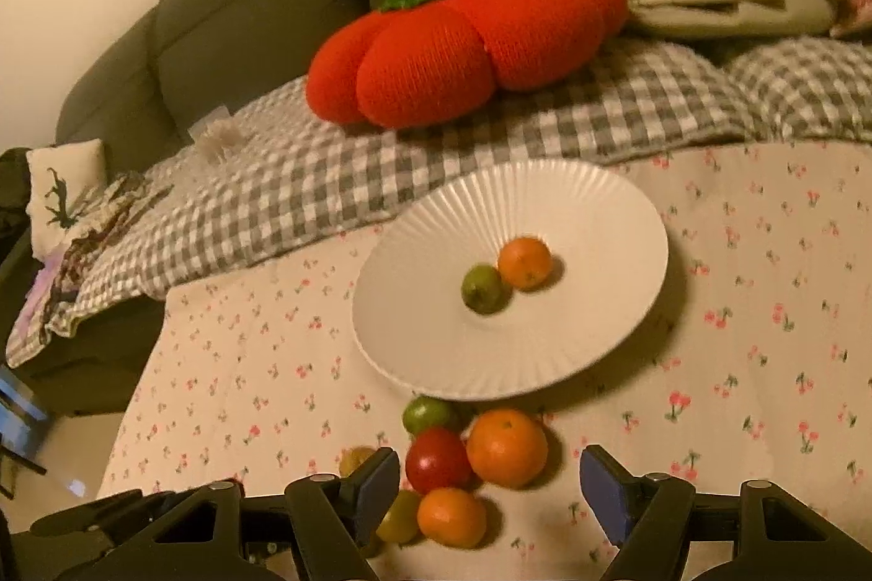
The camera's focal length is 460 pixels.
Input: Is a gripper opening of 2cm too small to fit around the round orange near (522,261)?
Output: yes
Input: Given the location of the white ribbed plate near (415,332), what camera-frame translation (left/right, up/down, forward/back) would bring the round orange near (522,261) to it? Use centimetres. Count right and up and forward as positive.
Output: -6.9, -4.5, 0.4
